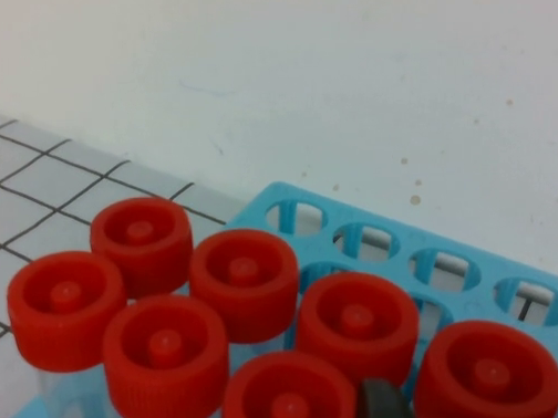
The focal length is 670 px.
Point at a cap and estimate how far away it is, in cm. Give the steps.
Position in the image: (64, 295)
Endpoints: (11, 326), (125, 297)
Apparent size = √((125 − 11)² + (326 − 297)²) = 118 px
True size ≈ 2.5 cm
Depth = focal length × true size / apparent size = 670 × 2.5 / 118 = 14.2 cm
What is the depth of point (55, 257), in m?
0.162
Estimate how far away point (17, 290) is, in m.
0.151
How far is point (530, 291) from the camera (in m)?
0.291
